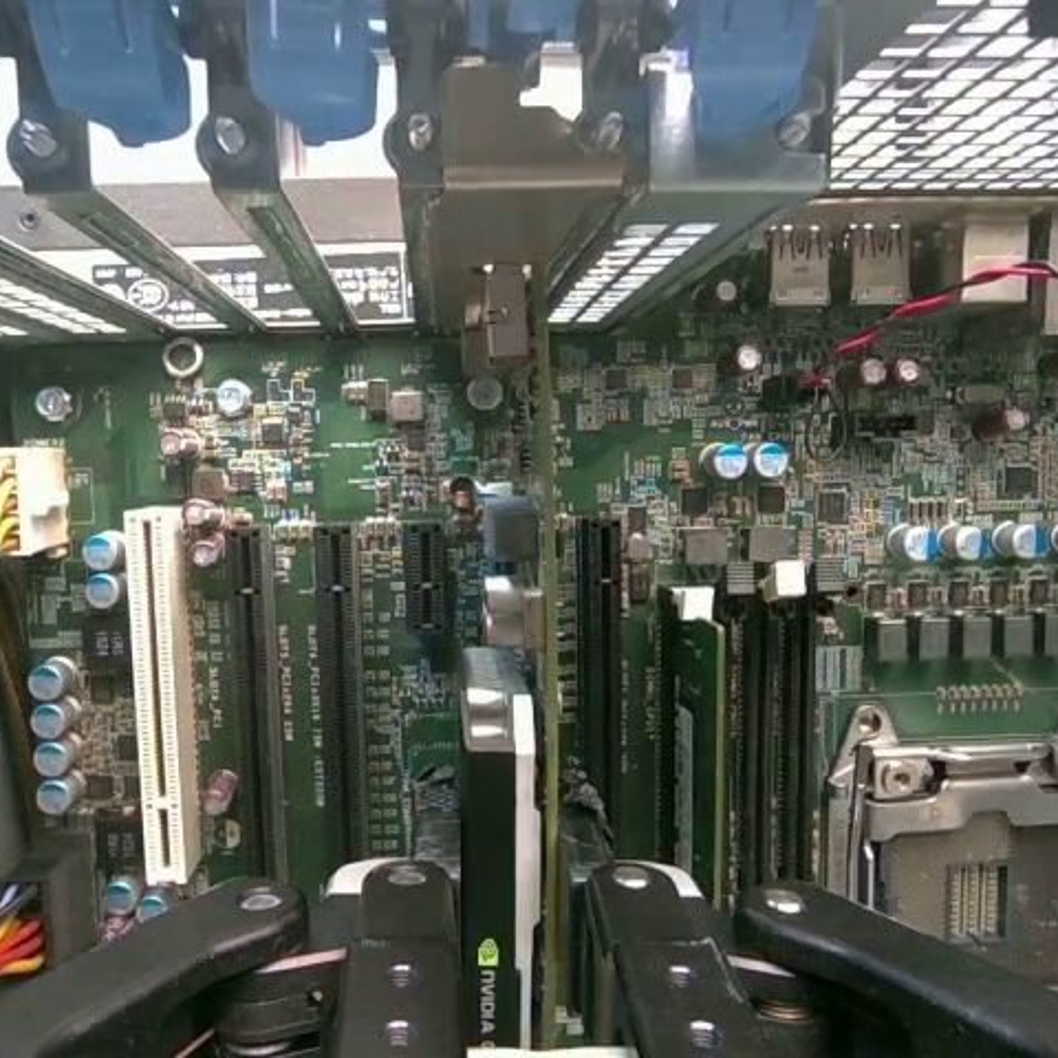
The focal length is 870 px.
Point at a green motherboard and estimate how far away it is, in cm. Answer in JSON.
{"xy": [351, 419], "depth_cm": 20.3}
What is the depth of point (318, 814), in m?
0.211
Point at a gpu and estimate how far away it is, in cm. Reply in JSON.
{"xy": [499, 818], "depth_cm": 13.7}
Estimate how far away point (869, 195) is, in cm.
16.7
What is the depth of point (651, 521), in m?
0.207
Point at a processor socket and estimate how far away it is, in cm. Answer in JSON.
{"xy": [977, 814], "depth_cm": 21.3}
